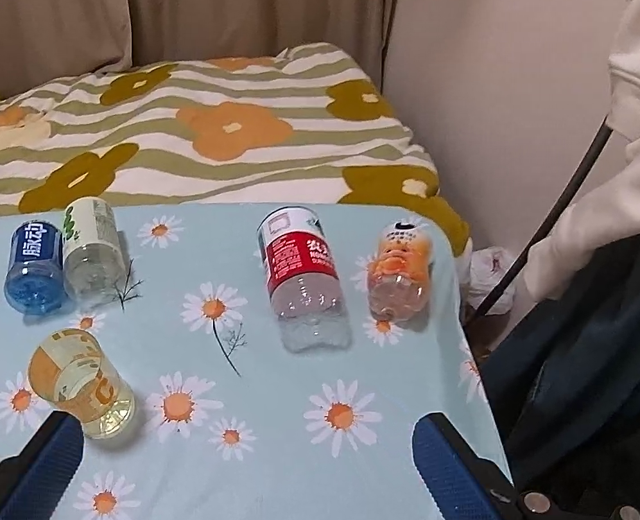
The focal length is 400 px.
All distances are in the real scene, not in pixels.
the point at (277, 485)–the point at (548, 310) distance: 25.7 cm
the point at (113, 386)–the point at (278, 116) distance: 89.4 cm
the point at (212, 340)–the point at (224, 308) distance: 3.8 cm
